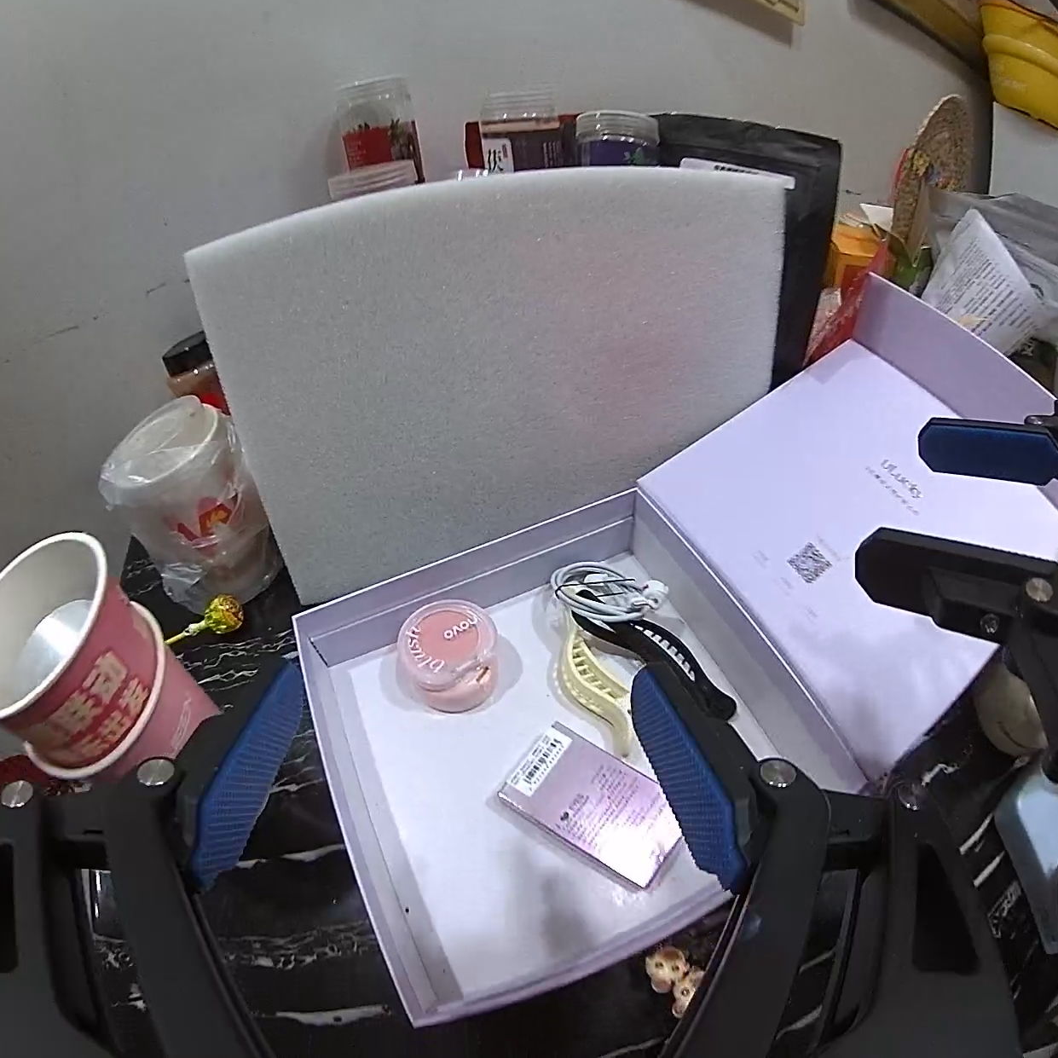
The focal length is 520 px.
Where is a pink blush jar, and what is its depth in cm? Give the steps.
Location: (452, 654)
Edge pixels: (447, 600), (447, 713)
Apparent size = 713 − 600 = 113 px
True size ≈ 6.4 cm
Distance = focal length × true size / apparent size = 520 × 6.4 / 113 = 29.5 cm
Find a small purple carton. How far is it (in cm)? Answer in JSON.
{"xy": [588, 803], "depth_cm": 22.2}
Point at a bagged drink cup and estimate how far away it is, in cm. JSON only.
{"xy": [192, 496], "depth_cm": 29.6}
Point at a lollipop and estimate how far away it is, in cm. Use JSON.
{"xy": [213, 615], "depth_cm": 33.3}
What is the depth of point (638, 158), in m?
0.264
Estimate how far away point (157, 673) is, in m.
0.171
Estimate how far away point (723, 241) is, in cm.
23.7
